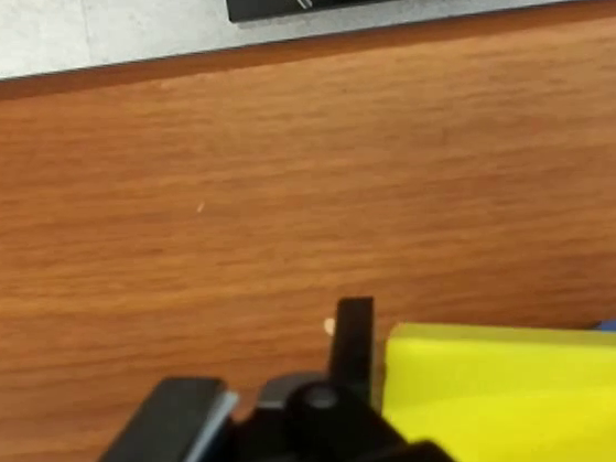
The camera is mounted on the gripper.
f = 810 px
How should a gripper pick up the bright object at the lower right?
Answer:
Grip its sides gently and lift.
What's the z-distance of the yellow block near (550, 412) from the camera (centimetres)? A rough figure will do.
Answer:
15 centimetres.
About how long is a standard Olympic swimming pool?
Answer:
An Olympic swimming pool is 50 metres long.
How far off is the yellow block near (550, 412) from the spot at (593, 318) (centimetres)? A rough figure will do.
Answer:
6 centimetres.
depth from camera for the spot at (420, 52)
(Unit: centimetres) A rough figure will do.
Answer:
21 centimetres.
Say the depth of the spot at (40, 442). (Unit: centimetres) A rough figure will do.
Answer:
24 centimetres.
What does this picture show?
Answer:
A close view of a wood-grain surface with a bright yellow object at the lower right and dark gripper parts at the bottom edge.
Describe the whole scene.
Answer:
A brown wood-grain surface fills most of the view, with a pale grey area and part of a black object beyond its far edge. A bright yellow object sits at the lower right with a bit of blue showing behind it. Blurry black gripper parts stick up from the bottom.
